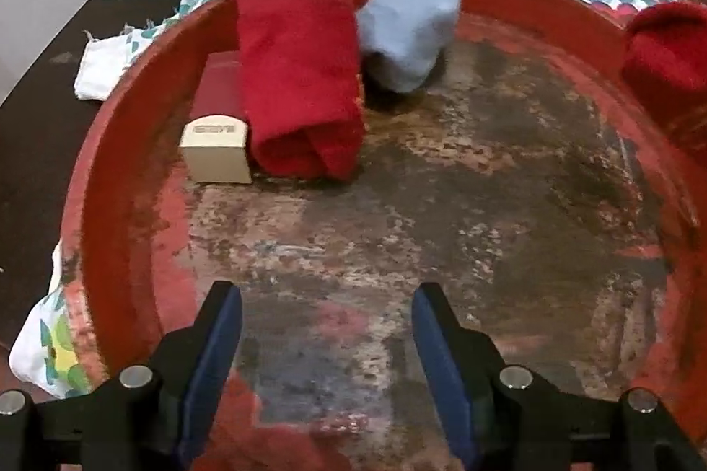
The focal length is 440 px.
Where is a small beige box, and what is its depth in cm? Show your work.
Pixel: (218, 151)
Endpoints: (212, 114), (217, 183)
Span in the image = √((217 − 212)² + (183 − 114)²) = 69 px
Physical span ≈ 3.1 cm
Depth = focal length × physical span / span in the image = 440 × 3.1 / 69 = 19.8 cm
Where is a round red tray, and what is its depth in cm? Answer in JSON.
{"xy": [124, 195], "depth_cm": 18.6}
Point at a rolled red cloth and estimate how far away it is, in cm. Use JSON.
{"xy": [301, 65], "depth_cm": 17.3}
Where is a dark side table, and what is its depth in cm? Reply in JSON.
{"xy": [1, 137], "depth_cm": 42.4}
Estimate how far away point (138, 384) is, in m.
0.072
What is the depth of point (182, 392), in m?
0.073
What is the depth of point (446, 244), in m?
0.183
